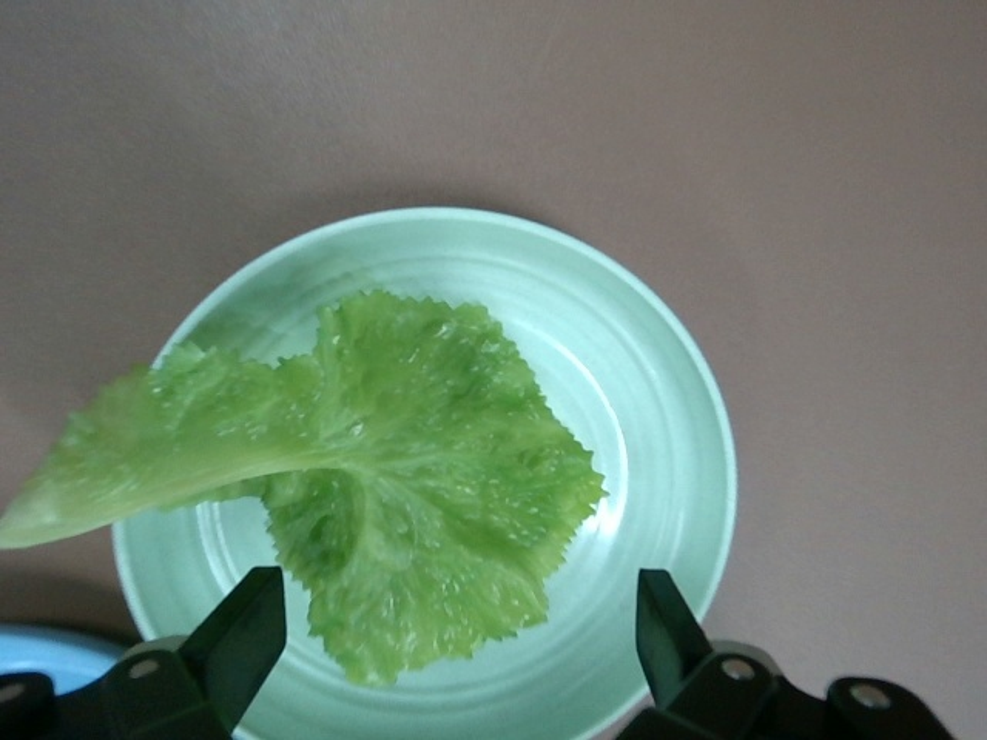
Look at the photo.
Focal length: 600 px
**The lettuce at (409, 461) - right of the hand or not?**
no

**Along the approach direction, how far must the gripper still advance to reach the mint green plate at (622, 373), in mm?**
46 mm.

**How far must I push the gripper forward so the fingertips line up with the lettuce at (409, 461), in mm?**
I'd say 31 mm.

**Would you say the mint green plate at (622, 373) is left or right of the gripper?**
It's right for the mint green plate at (622, 373).

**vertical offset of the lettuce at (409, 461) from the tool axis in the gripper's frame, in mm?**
The up/down move of the end effector in its own frame that lines it up with the lettuce at (409, 461) is 32 mm up.

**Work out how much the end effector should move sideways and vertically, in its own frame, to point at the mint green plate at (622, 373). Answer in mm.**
Move 53 mm to the right and 59 mm up.

